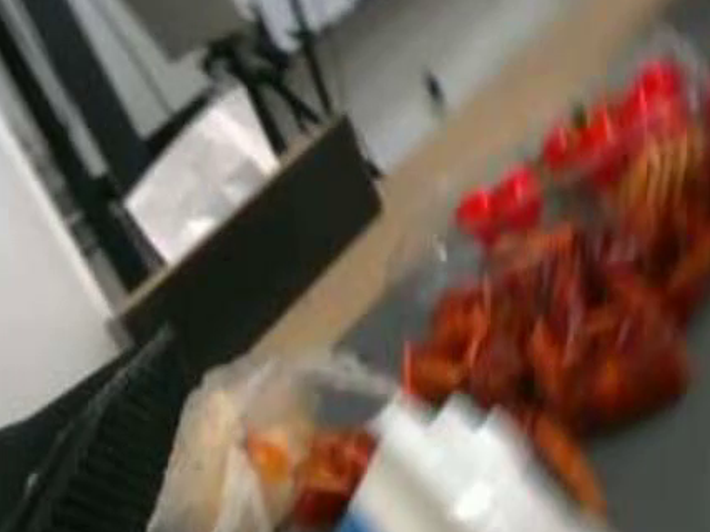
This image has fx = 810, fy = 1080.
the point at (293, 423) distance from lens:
15.3 inches
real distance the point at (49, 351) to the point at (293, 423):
13.7 inches
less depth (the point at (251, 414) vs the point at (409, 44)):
the point at (251, 414)
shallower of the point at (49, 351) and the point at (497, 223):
the point at (497, 223)
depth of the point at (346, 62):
113.4 inches
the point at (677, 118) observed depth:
15.8 inches
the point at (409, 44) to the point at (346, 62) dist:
10.6 inches
